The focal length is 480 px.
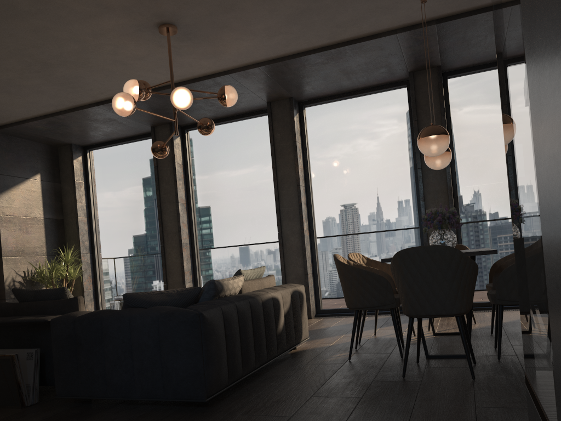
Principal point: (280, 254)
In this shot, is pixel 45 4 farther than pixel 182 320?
Yes

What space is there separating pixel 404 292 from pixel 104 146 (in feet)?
21.1

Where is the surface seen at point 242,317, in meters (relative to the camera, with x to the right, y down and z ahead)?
(-0.25, 0.41, 3.20)

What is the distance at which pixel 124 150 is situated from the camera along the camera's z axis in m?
7.88

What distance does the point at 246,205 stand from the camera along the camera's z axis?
7137mm

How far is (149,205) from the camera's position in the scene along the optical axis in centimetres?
773

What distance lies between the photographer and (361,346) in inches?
170

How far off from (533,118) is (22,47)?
5265mm

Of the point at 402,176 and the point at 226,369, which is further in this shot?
the point at 402,176

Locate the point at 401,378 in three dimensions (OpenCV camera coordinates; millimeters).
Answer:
(775, 793, 3105)

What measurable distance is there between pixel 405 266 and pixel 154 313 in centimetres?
156

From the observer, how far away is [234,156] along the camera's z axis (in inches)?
283

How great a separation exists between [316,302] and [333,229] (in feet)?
3.39

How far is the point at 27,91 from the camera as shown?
571cm

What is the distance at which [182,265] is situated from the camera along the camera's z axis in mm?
7199

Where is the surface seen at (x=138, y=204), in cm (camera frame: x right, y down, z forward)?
(-228, -81, 780)

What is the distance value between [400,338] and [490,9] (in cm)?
324

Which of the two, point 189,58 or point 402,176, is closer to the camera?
point 189,58

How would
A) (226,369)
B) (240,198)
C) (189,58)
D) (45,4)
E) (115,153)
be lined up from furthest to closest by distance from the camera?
1. (115,153)
2. (240,198)
3. (189,58)
4. (45,4)
5. (226,369)

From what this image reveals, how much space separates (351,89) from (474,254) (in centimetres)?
388

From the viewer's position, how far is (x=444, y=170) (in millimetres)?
5897

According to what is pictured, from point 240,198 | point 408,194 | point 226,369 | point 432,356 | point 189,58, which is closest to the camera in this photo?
point 226,369

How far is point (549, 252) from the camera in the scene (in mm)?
502
